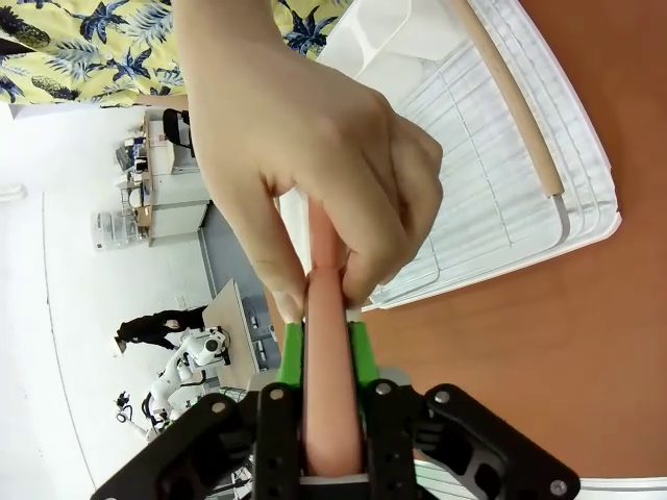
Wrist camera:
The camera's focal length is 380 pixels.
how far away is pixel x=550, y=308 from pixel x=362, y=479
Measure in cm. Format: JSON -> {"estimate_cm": 36.6}
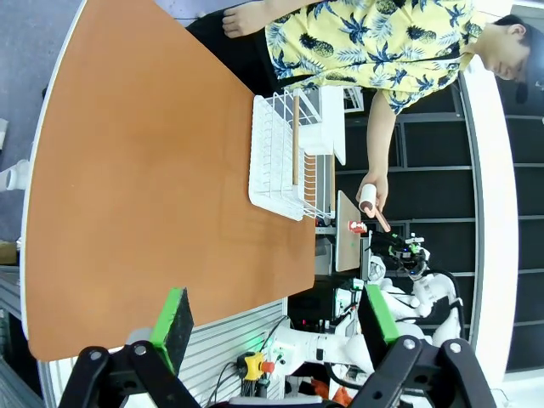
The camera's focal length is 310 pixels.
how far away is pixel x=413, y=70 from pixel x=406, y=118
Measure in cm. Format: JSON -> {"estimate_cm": 294.4}
